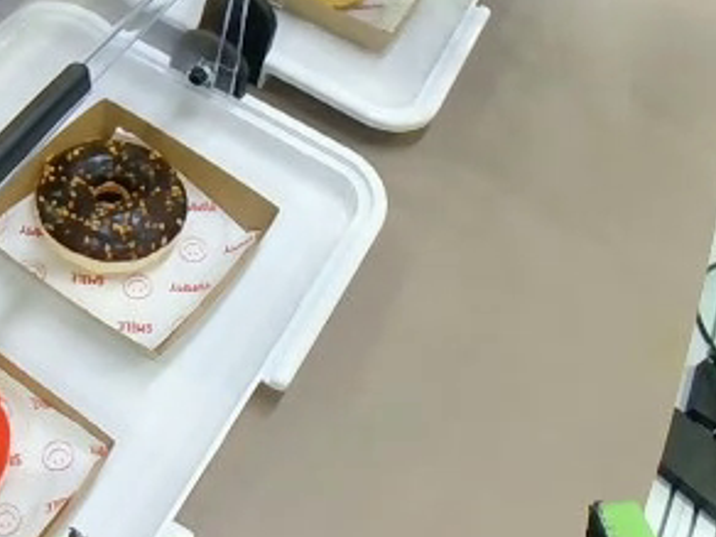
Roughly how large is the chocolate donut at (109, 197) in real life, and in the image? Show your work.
Physical span ≈ 9.1 cm
Edges: (38, 205), (187, 205)
Span in the image = 187 - 38 = 149 px
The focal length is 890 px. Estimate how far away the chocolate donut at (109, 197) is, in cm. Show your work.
Distance from the camera = focal length * physical span / span in the image = 890 * 9.1 / 149 = 54.4 cm
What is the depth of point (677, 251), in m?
0.65
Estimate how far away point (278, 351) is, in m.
0.51
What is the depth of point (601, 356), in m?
0.59
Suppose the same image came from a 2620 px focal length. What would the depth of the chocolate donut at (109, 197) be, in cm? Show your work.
Distance from the camera = focal length * physical span / span in the image = 2620 * 9.1 / 149 = 160.0 cm
